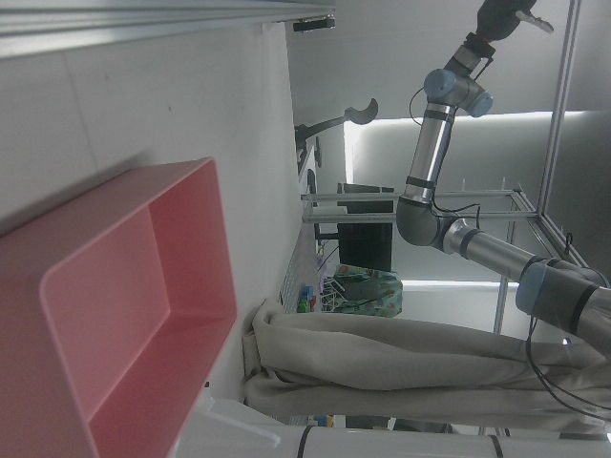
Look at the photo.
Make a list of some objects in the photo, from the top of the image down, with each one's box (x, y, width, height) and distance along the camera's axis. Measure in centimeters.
pink plastic box: [0, 159, 236, 299], 51.5 cm
beige cloth: [243, 300, 368, 132], 94.5 cm

